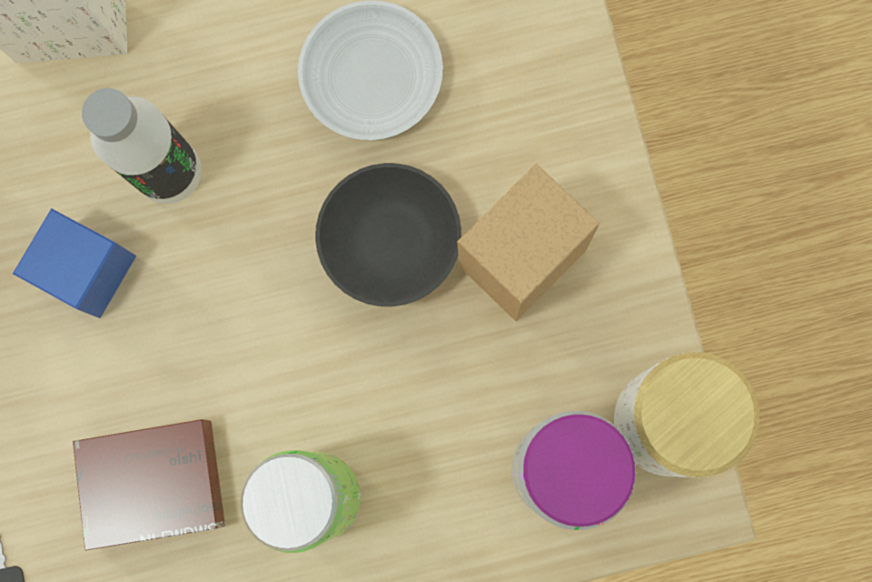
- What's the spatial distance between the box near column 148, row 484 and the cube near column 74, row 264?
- 15.4 cm
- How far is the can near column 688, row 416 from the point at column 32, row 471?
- 44.8 cm
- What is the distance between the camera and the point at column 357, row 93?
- 83.0 cm
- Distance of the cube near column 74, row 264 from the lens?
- 77.0 cm
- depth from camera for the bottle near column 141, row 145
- 71.8 cm
